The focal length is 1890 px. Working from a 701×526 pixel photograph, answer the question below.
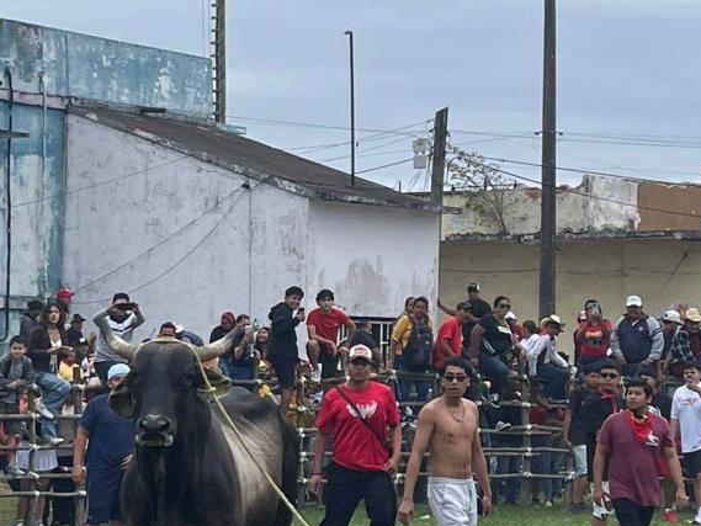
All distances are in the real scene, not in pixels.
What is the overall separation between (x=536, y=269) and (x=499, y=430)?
18.4 meters

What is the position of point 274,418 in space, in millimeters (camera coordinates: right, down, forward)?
(-535, 1089, 13291)

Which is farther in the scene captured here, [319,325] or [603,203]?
[603,203]

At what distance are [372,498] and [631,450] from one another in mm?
2238

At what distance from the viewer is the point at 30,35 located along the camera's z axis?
3103 centimetres

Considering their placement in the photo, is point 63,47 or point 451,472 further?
point 63,47

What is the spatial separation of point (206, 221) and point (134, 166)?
5.24ft

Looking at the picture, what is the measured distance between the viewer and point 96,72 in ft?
106

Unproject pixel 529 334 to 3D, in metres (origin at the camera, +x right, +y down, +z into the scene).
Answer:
(2.44, 0.98, 25.75)

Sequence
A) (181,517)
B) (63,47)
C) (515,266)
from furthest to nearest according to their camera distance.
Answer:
(515,266)
(63,47)
(181,517)

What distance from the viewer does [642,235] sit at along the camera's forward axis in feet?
132

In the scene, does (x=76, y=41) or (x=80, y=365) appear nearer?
(x=80, y=365)

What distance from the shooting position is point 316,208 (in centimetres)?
3052

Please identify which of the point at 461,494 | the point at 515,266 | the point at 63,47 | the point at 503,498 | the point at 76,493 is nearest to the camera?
the point at 461,494

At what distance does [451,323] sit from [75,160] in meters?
10.3

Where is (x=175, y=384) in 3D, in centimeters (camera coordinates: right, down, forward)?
(-104, 72, 1126)

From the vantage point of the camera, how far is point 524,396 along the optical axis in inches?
974

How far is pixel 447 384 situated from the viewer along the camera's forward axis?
47.0 feet

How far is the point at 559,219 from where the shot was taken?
4524 cm

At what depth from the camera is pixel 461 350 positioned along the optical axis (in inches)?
929

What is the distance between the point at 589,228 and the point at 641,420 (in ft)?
90.7

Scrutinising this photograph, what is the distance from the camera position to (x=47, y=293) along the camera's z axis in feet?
103

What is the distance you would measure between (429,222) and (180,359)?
22.1m
